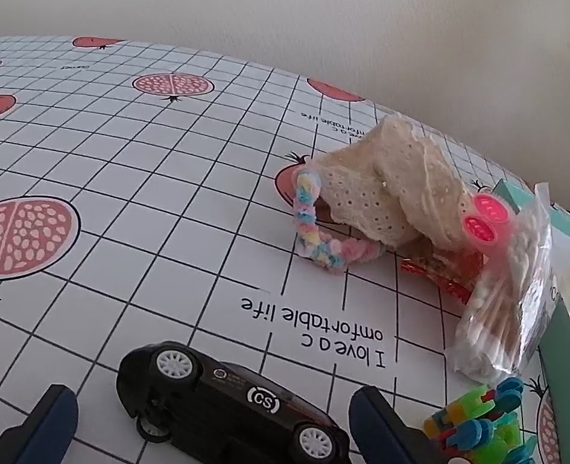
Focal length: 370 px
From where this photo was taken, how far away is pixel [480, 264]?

0.165 meters

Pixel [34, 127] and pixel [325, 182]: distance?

0.201 meters

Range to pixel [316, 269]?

0.179 meters

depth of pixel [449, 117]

0.446 meters

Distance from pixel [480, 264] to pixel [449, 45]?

0.353 meters

